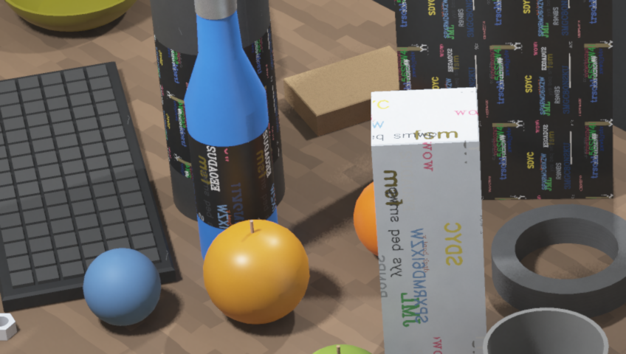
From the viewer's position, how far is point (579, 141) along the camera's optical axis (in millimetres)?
2063

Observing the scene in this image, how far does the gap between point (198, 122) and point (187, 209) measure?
143 mm

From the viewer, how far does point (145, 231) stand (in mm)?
2068

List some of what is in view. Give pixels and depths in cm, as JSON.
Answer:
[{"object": "box", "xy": [429, 220], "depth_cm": 183.4}, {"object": "bottle", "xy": [227, 127], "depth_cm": 197.1}]

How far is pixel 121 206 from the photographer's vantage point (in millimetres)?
2103

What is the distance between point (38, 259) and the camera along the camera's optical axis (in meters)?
2.048

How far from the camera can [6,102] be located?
2.229 metres

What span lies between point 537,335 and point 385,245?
0.122 m

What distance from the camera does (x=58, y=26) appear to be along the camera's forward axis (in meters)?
2.310

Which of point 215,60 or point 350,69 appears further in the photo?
point 350,69

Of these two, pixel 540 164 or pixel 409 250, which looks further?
pixel 540 164

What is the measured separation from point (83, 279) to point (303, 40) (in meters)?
0.375

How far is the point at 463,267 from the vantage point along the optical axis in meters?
1.856

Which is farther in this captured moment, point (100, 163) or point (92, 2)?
point (92, 2)

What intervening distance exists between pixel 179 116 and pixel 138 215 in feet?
0.292

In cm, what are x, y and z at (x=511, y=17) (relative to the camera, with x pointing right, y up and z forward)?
(14.6, 11.7, 200.4)

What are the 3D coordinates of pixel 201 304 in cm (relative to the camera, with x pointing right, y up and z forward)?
(-8.2, -9.5, 201.7)

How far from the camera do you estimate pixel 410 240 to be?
1.844 m
